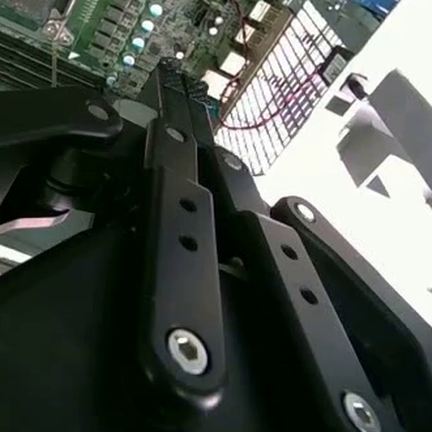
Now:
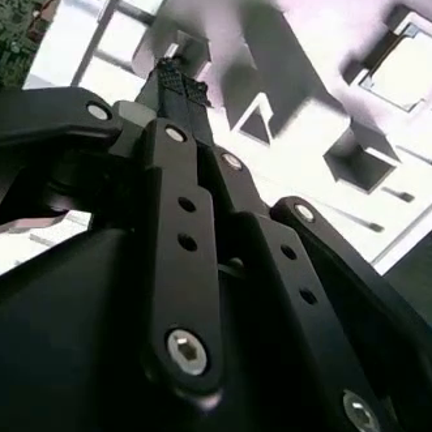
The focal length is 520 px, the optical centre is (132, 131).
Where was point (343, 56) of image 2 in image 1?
out of view
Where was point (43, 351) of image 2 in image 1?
on the gripper
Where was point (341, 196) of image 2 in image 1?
out of view
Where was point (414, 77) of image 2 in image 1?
out of view
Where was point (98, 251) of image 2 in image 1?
on the gripper
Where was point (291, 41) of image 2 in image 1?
out of view
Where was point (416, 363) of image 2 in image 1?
on the gripper
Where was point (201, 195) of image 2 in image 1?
on the gripper
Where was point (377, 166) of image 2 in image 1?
out of view
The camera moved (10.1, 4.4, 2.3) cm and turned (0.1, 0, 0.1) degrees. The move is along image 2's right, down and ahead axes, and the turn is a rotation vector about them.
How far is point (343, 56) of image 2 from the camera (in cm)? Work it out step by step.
Match in image 1: out of view, so can't triangulate
Depth ~ 37.6 cm
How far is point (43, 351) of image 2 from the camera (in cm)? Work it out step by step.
Match in image 1: it moves with the camera, so can't triangulate
Depth ~ 6.2 cm
